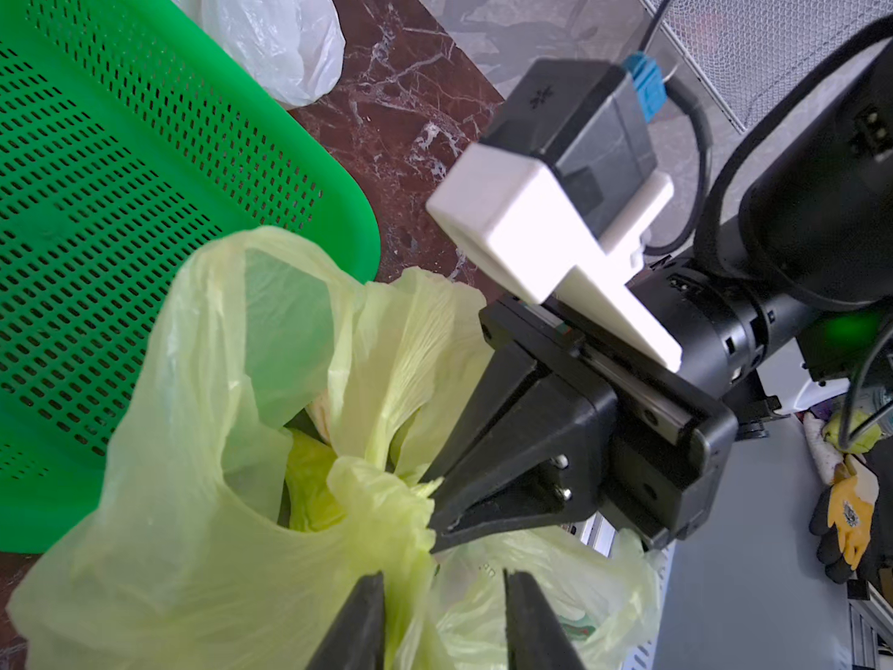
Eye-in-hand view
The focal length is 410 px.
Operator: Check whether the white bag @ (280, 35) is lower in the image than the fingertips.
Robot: no
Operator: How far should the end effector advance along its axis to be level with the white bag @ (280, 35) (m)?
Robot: approx. 0.300 m
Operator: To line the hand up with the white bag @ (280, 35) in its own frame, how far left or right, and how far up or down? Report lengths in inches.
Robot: left 4.7 in; up 5.9 in
